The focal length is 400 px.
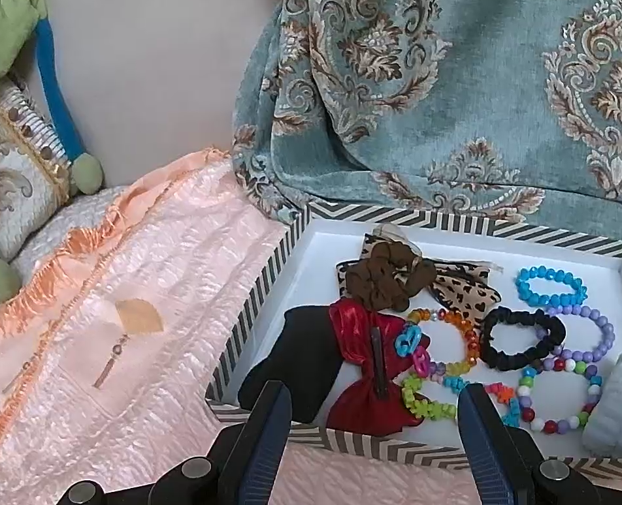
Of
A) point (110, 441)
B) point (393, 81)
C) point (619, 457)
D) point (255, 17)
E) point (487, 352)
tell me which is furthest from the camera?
point (255, 17)

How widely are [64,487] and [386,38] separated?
1.716 ft

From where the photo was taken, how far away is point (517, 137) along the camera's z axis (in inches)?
15.39

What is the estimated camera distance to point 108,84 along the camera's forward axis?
1.927 feet

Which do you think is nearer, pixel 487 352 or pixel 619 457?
pixel 619 457

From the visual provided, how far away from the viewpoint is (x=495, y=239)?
0.35 meters

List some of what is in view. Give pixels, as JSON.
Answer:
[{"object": "striped box", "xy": [274, 328]}]

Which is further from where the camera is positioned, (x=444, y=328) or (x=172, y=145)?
(x=172, y=145)

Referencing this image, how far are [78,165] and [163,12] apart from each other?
0.32 metres

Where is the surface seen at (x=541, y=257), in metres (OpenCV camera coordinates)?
(0.217, 0.000, 0.338)

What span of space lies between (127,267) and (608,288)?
0.49 m

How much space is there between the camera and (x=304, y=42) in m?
0.41

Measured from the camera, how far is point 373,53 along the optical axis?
43.0 cm

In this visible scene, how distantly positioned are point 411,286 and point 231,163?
30.7 cm

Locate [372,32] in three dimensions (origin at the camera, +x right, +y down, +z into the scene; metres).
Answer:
(0.063, -0.263, 0.423)

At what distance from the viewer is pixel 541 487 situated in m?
0.06

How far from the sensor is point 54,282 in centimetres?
40.6

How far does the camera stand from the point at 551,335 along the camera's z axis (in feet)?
0.83
